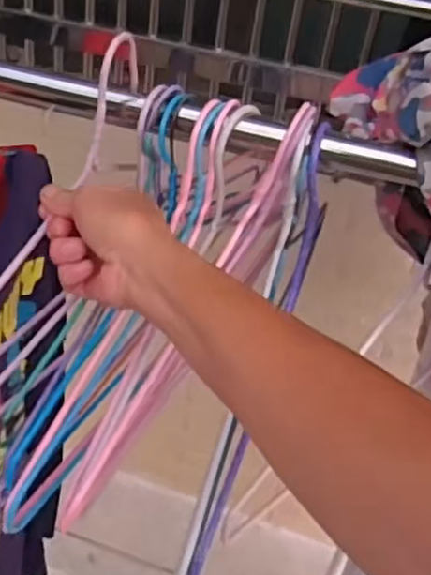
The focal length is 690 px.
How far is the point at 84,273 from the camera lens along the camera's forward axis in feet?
1.45

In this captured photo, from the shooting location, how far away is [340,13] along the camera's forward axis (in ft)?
3.37

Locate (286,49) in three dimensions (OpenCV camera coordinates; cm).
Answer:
(11.4, -38.3, 107.6)

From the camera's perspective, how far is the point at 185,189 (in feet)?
1.65

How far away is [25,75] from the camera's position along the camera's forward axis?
520 millimetres

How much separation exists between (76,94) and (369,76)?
0.977 feet

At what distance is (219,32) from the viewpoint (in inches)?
42.67

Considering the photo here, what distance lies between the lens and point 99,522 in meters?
1.62

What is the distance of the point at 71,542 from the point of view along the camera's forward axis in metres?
1.58

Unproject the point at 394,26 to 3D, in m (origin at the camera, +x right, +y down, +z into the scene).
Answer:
(0.271, -0.395, 1.018)

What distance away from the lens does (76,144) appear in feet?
4.20

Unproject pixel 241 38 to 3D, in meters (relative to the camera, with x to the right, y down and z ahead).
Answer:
(0.042, -0.405, 1.083)

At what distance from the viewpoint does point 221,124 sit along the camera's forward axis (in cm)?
47.2
